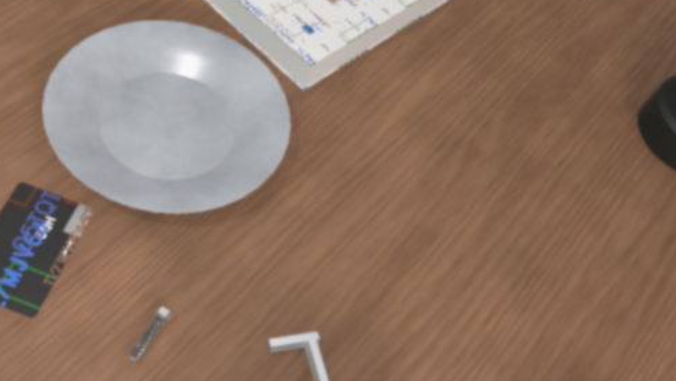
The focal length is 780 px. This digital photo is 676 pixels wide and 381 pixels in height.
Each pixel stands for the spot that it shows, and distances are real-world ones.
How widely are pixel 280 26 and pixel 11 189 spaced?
23.4cm

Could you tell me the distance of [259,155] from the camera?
21.39 inches

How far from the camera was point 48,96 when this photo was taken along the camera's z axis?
0.519 meters

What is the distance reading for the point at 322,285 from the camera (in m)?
0.514

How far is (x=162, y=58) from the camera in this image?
579mm

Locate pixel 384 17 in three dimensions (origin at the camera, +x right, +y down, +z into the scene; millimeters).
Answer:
(35, -136, 634)

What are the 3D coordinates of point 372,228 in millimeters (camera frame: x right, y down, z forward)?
(23, 26, 550)

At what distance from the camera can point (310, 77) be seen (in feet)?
1.978

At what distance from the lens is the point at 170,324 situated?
0.470 m

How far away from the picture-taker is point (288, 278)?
51.0 cm

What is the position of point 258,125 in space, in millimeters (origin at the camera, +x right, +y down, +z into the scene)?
(-58, -47, 562)

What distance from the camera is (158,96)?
563 mm

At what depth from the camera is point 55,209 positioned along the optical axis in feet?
1.620
